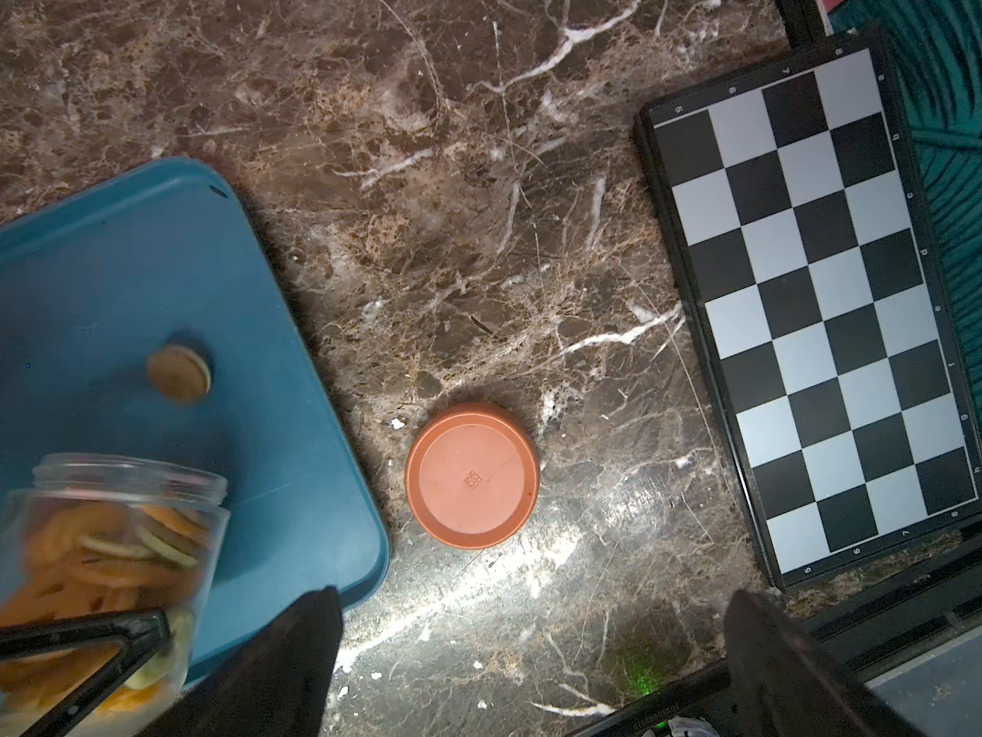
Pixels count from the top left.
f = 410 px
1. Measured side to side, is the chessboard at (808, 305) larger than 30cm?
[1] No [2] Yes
1
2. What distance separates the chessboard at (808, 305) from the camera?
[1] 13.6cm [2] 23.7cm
2
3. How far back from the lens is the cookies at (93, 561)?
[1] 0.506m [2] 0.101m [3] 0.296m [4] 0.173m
4
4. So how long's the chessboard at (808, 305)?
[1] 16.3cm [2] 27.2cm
2
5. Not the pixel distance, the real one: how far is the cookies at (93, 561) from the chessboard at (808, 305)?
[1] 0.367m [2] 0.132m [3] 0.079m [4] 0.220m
1
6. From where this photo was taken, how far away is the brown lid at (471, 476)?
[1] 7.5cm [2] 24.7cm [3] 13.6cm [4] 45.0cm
2
